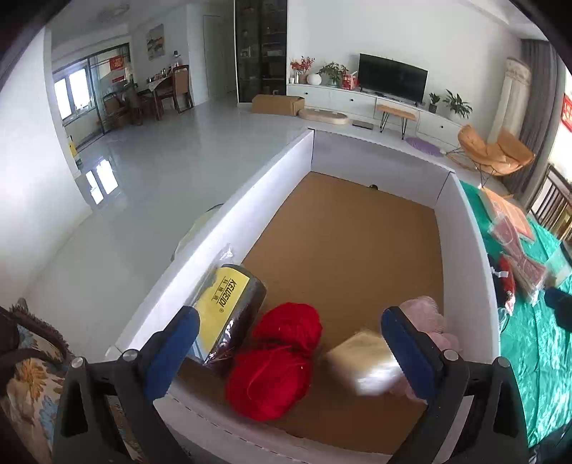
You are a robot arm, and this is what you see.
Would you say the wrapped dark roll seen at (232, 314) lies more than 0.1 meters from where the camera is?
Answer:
yep
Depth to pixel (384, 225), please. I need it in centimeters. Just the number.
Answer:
33.0
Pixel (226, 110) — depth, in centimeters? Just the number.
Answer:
264.9
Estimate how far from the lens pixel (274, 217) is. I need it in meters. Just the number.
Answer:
0.329
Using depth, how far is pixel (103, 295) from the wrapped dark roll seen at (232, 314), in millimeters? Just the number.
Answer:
1201
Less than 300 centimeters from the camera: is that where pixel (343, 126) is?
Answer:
yep
